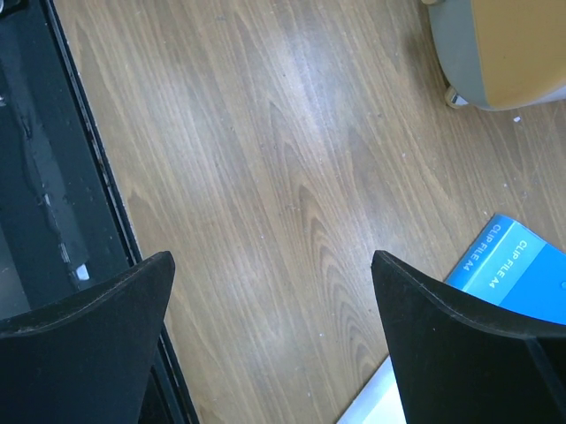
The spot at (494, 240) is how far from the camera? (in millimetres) 328
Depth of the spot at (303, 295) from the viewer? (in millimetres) 358
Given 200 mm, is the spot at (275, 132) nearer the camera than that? No.
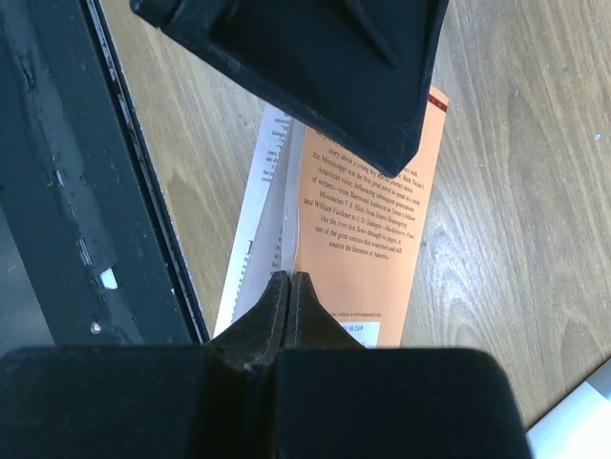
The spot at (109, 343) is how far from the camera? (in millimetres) 308
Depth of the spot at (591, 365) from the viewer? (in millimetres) 252
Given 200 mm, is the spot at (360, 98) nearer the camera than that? Yes.
